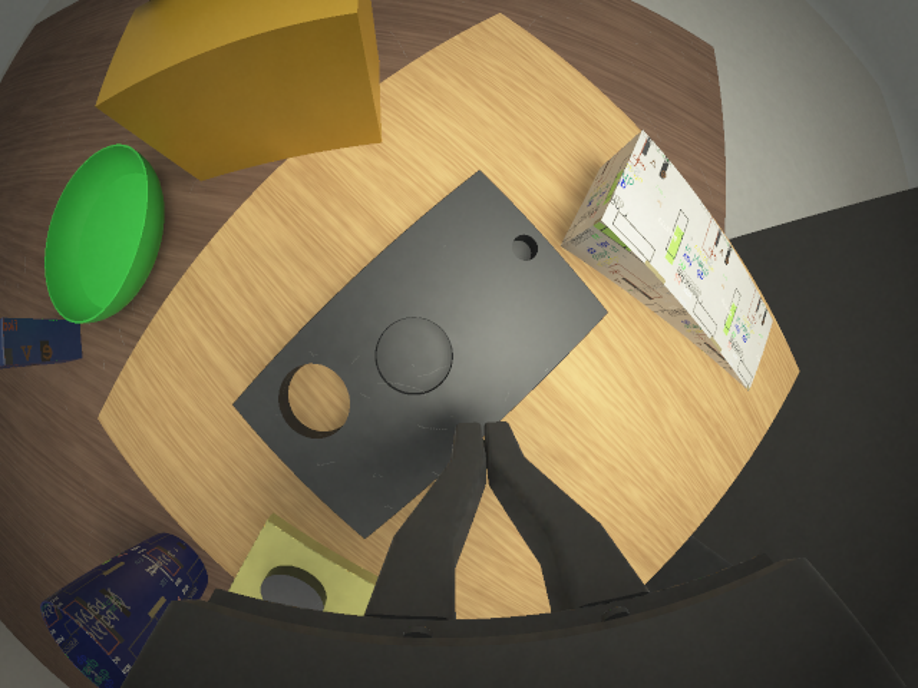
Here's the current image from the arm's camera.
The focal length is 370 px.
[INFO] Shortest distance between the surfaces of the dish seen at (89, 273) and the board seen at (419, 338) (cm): 9 centimeters
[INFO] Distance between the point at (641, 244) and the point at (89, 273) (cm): 32 centimeters
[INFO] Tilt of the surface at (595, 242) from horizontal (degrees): 90 degrees
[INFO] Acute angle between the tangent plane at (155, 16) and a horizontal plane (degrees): 0 degrees
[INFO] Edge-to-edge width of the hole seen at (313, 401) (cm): 4 centimeters
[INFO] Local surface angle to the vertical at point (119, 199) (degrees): 90 degrees
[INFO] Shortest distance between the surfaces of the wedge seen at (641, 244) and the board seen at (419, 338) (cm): 1 centimeter
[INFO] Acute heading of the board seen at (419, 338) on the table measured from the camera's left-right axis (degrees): 43 degrees
